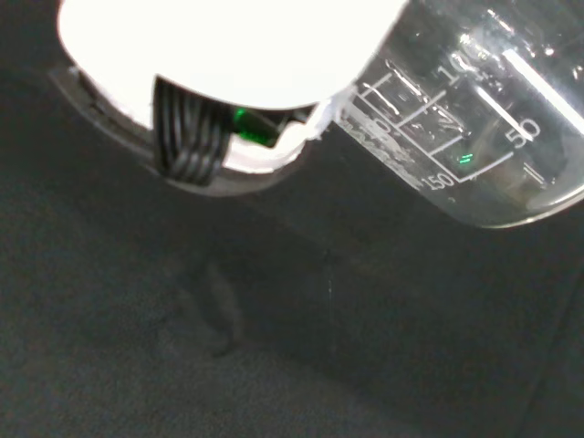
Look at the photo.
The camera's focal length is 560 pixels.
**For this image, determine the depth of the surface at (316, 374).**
about 0.293 meters

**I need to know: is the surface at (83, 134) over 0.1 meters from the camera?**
yes

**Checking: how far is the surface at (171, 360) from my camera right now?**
about 0.264 meters

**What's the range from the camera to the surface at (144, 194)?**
about 0.256 meters

